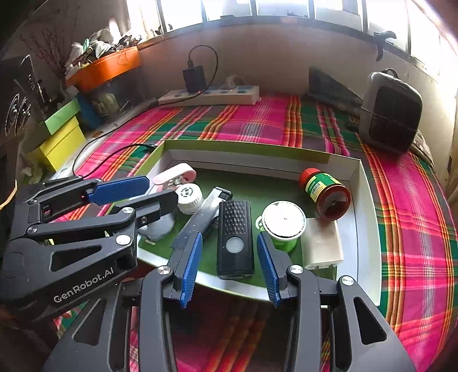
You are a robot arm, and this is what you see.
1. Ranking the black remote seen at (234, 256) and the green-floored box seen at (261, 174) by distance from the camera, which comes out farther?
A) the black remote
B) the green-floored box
B
